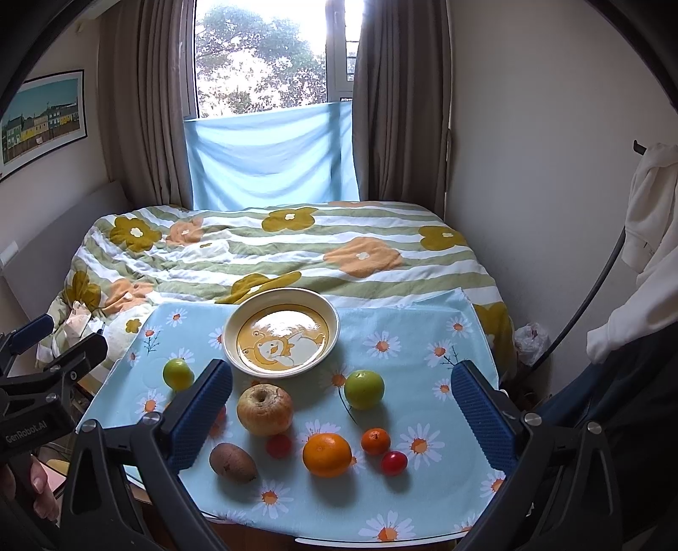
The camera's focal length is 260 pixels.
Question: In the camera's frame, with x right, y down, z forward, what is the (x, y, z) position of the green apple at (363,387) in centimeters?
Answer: (3.0, 12.4, 31.1)

